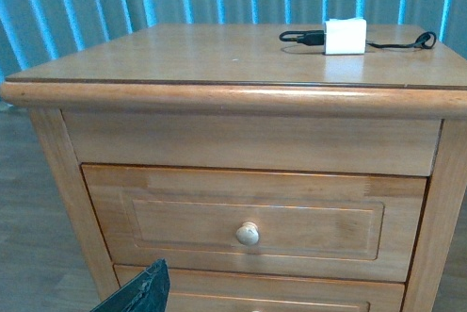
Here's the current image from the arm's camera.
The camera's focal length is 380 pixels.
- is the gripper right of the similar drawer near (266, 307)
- Yes
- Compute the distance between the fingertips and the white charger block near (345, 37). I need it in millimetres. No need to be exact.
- 384mm
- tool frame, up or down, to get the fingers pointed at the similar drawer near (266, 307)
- Down
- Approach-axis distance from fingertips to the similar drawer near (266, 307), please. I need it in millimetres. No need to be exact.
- 275mm
